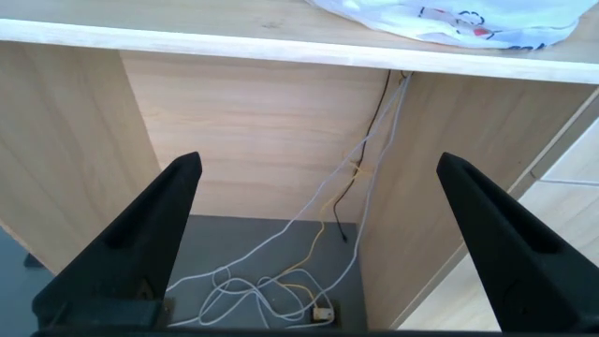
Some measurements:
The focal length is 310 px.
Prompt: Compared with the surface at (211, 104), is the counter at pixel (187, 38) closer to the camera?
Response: Yes.

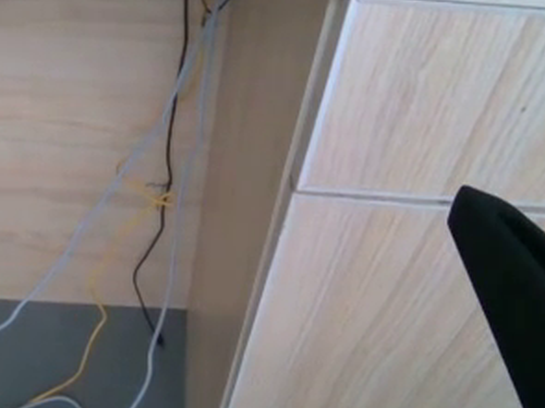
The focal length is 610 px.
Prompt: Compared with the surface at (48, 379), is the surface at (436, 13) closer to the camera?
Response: Yes.

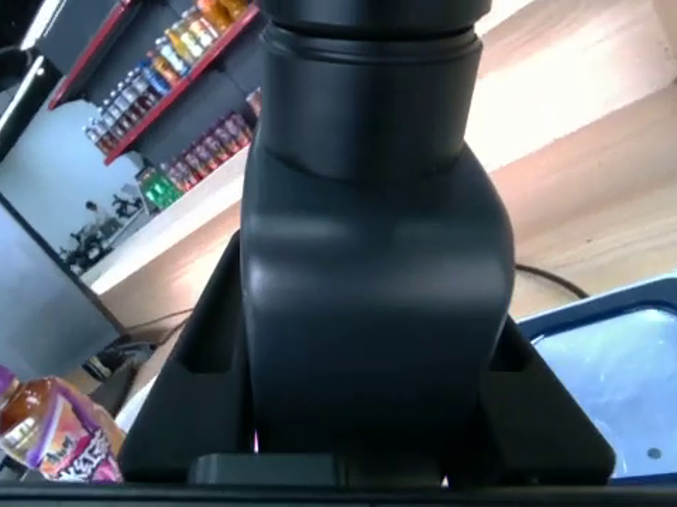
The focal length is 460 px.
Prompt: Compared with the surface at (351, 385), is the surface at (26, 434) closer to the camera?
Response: No.

